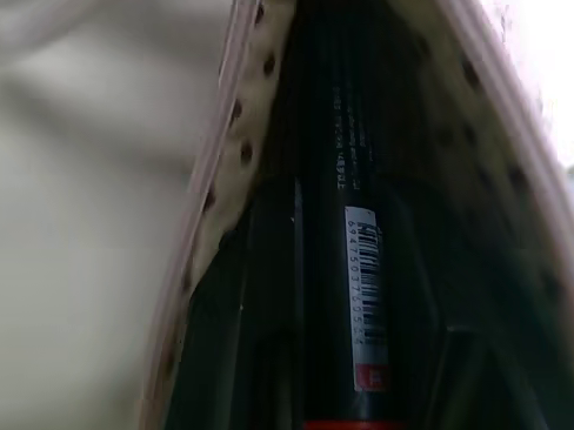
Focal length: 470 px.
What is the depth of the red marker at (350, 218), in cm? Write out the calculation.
Actual size ≈ 1.3 cm
Endpoints: (301, 220), (380, 217)
Size in the image = sqrt((380 - 301)^2 + (220 - 217)^2) = 79 px
Depth = focal length * actual size / size in the image = 470 * 1.3 / 79 = 7.7 cm
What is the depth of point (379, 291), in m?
0.07
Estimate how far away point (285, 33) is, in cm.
8.5
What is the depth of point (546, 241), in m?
0.06
